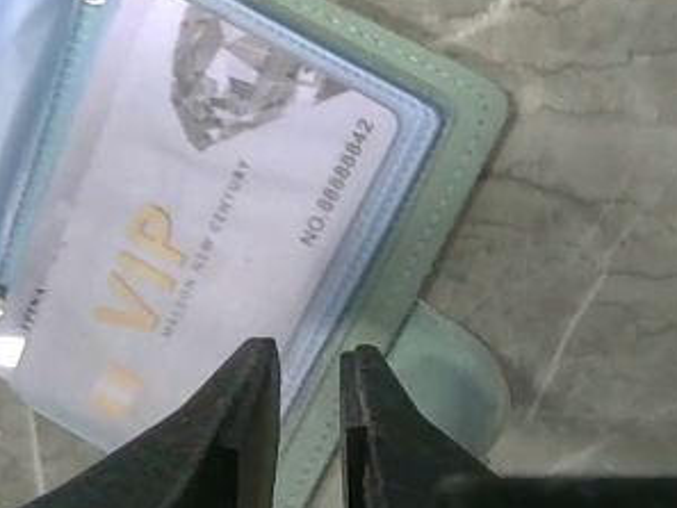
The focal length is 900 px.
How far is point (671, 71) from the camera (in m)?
0.144
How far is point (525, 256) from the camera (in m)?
0.159
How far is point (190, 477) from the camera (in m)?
0.088
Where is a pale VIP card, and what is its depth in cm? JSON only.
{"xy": [217, 167], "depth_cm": 16.3}
